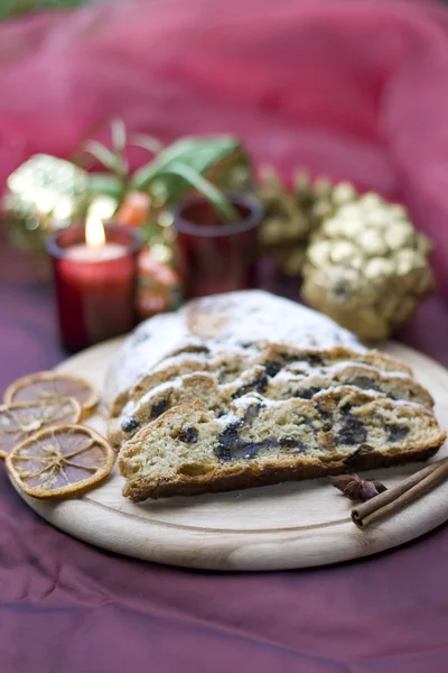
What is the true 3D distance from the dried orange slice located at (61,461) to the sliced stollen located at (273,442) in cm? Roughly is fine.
10 cm.
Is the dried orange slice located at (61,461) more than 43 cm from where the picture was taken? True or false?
True.
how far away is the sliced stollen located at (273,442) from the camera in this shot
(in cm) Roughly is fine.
61 cm.
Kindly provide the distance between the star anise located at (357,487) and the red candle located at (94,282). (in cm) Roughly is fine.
22 cm.
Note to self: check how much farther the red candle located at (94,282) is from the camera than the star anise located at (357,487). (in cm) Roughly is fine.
14 cm.
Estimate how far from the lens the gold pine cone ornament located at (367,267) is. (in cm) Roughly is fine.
73 cm.
